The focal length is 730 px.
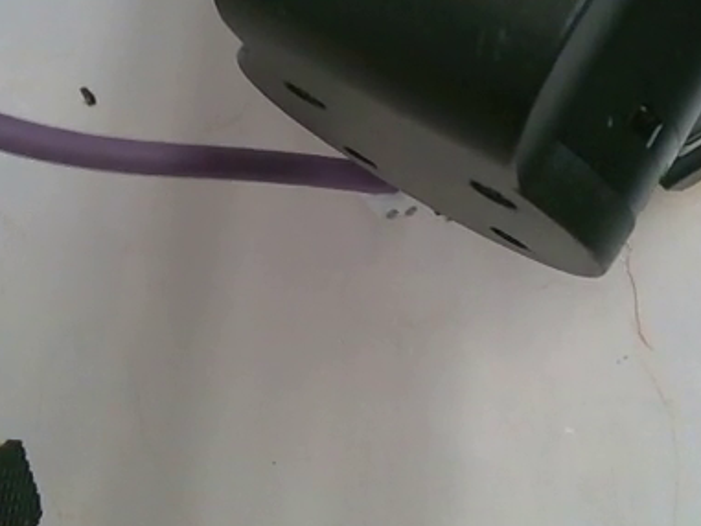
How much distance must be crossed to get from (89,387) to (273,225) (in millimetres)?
99

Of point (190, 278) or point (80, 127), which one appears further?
point (80, 127)

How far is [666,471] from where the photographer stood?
0.245 meters

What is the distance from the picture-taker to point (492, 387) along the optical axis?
0.863 ft

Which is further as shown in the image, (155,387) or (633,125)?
(155,387)

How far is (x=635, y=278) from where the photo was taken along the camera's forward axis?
258 millimetres

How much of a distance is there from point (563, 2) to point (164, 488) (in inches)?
10.43

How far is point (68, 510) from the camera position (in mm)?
291

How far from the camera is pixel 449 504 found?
0.259 meters

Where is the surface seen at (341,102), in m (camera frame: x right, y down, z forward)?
(-0.001, -0.019, 0.083)

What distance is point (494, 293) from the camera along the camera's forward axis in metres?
0.269

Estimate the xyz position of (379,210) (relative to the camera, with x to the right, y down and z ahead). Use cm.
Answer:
(1.2, -2.1, 28.5)

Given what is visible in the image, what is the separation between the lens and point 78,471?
294 mm

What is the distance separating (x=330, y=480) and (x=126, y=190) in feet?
0.488

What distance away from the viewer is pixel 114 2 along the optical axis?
334mm

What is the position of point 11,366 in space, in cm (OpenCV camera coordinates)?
(-14.1, 4.3, 30.9)

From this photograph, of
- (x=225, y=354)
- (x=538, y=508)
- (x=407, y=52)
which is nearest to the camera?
(x=407, y=52)

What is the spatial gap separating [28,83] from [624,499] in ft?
1.006

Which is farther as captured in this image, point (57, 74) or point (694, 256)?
point (57, 74)

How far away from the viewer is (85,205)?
12.46 inches

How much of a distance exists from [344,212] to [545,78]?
22.9cm

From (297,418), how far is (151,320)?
7.3 centimetres

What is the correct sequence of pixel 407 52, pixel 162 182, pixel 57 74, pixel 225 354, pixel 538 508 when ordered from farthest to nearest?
pixel 57 74, pixel 162 182, pixel 225 354, pixel 538 508, pixel 407 52
